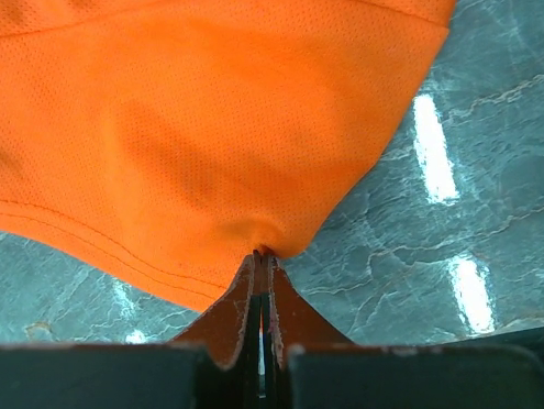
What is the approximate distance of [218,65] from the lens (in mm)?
142

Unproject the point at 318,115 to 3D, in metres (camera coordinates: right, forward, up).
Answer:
(0.015, 0.138, 0.028)

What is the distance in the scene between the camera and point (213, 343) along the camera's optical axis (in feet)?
0.25

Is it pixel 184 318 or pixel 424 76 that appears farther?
pixel 184 318

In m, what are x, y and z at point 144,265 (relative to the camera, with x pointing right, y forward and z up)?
(-0.050, 0.167, -0.024)

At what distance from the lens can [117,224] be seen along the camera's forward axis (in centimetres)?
16.5

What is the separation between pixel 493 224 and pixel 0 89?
0.18 m

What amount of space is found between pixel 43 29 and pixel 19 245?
0.09m

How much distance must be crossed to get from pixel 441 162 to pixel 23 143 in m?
0.15

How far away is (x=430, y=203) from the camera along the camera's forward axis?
0.474ft

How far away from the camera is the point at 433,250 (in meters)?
0.15

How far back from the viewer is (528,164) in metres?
0.14

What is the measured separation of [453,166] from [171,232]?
9.9cm

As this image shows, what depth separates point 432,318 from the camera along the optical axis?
6.02 inches

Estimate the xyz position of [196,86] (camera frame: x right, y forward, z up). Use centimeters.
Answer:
(-2.6, 14.5, 4.0)

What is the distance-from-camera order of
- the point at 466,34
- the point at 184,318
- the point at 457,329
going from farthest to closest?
the point at 184,318 > the point at 457,329 > the point at 466,34

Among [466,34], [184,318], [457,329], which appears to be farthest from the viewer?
[184,318]

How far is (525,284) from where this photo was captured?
0.14 meters

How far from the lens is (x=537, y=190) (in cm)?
13.7

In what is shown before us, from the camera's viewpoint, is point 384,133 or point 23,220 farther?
point 23,220

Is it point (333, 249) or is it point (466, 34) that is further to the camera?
point (333, 249)

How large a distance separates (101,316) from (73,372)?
16.3 cm

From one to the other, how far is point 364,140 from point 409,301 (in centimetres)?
6.0
